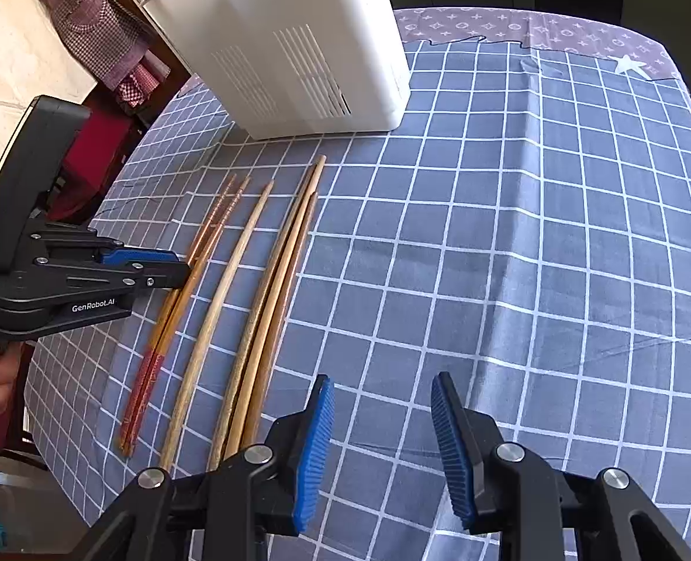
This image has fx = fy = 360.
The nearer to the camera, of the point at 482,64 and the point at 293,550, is the point at 293,550.
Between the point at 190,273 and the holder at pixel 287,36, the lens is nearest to the holder at pixel 287,36.
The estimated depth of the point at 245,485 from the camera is 6.8cm.
